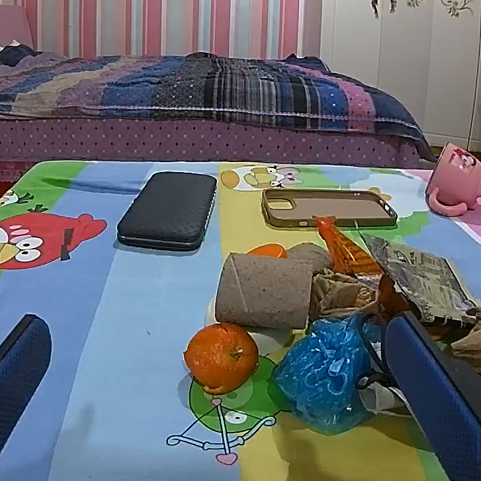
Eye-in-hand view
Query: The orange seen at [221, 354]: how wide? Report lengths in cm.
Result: 3.9 cm
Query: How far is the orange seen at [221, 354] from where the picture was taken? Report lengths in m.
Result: 0.216 m
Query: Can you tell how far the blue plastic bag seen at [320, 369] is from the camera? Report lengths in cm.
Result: 17.3 cm
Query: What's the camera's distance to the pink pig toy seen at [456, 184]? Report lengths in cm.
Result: 45.3 cm
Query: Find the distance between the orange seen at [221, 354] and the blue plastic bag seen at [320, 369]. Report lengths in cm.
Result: 6.2 cm
